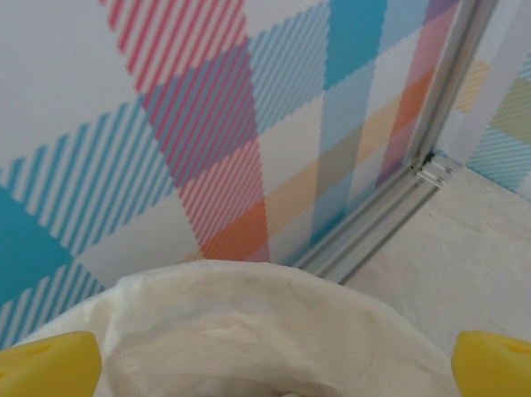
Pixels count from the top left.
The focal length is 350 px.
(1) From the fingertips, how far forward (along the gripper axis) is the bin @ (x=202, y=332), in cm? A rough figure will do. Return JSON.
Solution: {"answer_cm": 11}
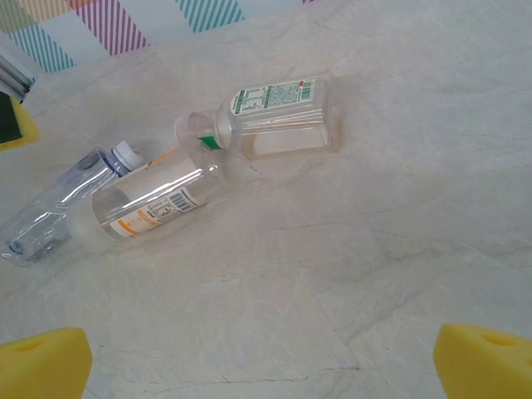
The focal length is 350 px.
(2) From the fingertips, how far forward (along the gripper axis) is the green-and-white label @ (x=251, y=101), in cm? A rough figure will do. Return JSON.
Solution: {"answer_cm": 25}
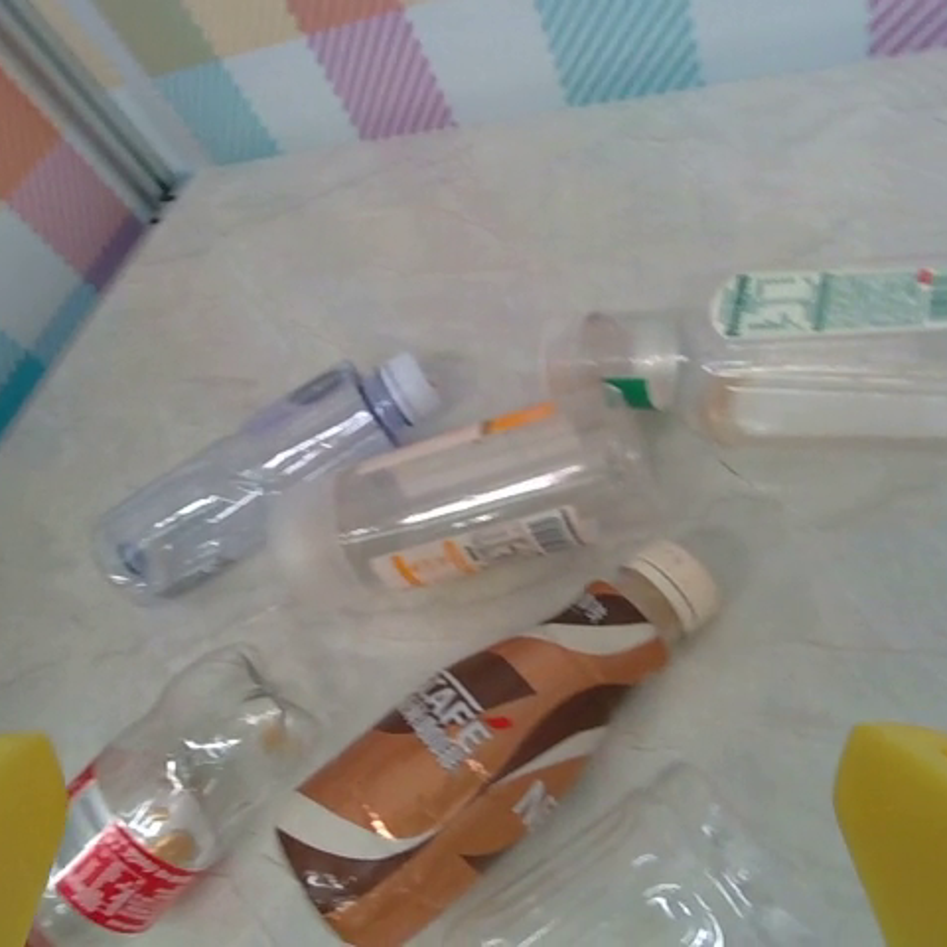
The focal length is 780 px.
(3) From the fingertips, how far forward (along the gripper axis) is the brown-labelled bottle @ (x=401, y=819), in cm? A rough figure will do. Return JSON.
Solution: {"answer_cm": 9}
